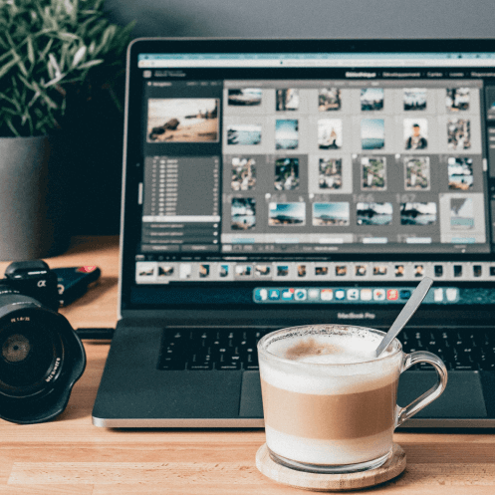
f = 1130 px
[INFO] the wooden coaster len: 8 cm.
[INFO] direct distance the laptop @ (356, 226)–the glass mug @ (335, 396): 25 cm.
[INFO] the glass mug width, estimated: 11 cm.
